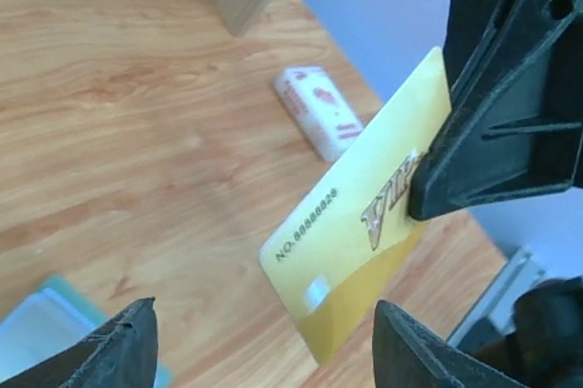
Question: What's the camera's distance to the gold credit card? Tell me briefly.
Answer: About 6.6 inches.

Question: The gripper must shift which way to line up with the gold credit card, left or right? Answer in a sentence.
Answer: That's right.

